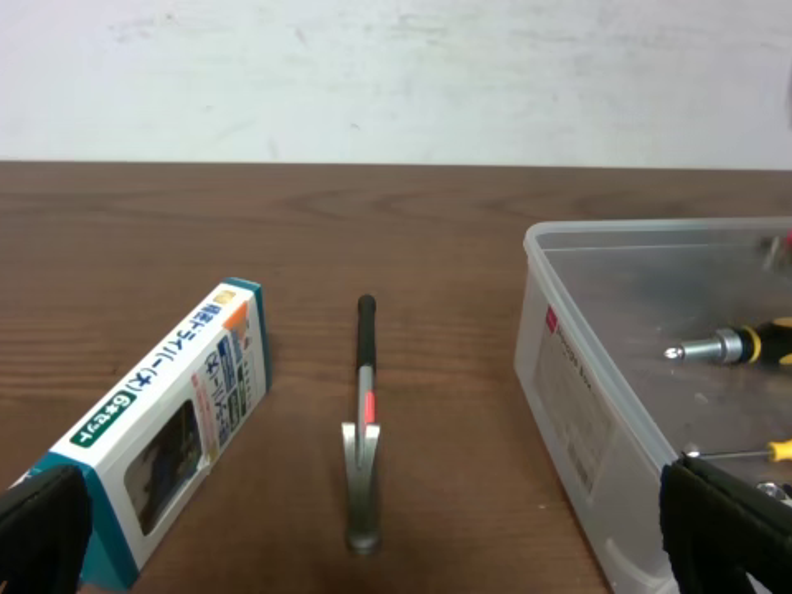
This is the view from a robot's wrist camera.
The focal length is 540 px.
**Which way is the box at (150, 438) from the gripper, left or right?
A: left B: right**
A: left

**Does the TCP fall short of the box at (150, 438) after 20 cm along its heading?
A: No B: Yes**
A: No

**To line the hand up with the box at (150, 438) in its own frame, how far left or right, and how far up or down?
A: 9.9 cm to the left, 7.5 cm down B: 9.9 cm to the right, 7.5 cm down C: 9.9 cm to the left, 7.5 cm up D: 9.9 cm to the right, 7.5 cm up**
A: 9.9 cm to the left, 7.5 cm down

